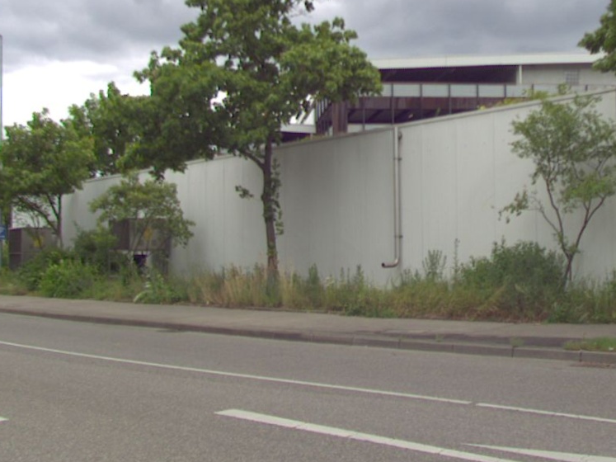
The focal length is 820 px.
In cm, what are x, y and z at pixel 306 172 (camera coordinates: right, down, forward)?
(-4, -167, 2409)

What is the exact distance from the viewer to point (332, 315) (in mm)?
18163

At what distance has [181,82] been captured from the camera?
19.5m

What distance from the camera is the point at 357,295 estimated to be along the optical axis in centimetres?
1827

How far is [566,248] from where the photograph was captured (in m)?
16.4

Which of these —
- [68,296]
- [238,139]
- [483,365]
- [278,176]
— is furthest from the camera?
[68,296]

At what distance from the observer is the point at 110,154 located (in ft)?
170

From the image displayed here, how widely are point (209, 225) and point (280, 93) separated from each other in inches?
303

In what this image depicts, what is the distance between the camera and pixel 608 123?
16.2 m

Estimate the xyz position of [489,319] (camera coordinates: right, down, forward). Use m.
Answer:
(3.51, 1.67, 15.77)

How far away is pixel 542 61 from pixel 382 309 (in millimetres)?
58945

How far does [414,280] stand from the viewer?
67.7ft

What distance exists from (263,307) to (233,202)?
24.4 ft

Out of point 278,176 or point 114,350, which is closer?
point 114,350

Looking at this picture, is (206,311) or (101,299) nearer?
(206,311)

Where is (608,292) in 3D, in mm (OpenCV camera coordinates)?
(5637, 1120, 15108)

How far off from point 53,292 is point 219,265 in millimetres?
6337

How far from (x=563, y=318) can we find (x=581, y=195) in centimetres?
225

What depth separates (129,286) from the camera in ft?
91.5

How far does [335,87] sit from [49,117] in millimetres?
16212

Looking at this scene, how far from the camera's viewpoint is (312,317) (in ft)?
58.7

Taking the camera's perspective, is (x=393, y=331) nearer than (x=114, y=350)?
No

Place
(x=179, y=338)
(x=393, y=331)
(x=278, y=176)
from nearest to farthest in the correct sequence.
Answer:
(x=393, y=331), (x=179, y=338), (x=278, y=176)
